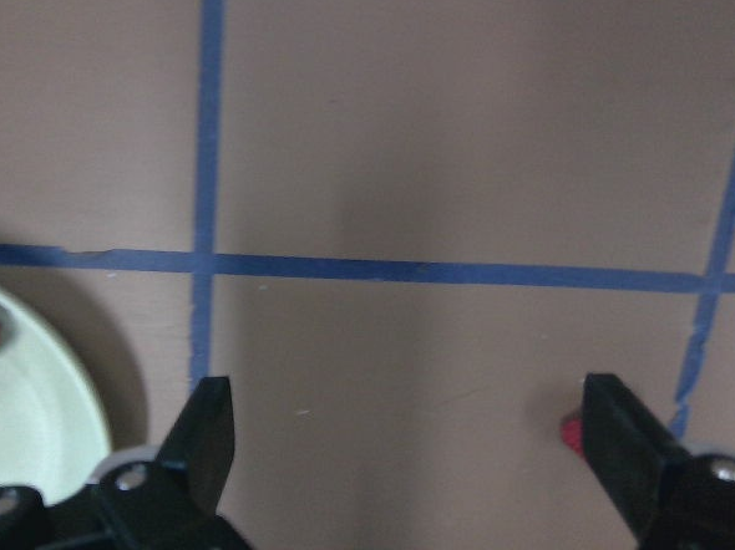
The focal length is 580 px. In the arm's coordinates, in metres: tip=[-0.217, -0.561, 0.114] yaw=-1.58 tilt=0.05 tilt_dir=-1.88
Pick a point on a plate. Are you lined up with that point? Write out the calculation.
Plate: pixel (31, 426)
Going straight down, the gripper lands at: (382, 280)
Offset right in the picture ≈ -0.165 m
Offset up in the picture ≈ -0.064 m
Picture right, in the arm's axes = (cos(yaw), sin(yaw)) = (cos(-1.58), sin(-1.58)) = (-0.009, -1.000)
Picture up, in the arm's axes = (-sin(yaw), cos(yaw)) = (1.000, -0.009)
Move = offset right * picture right + offset up * picture up = -0.165 * (-0.009, -1.000) + (-0.064) * (1.000, -0.009) = (-0.063, 0.166) m
New position = tip + move = (-0.217, -0.561) + (-0.063, 0.166) = (-0.280, -0.395) m
Length of the move = sqrt((-0.063)^2 + 0.166^2) = 0.178 m
Lined up (within 0.02 m)? 0.178 >= 0.02, so no
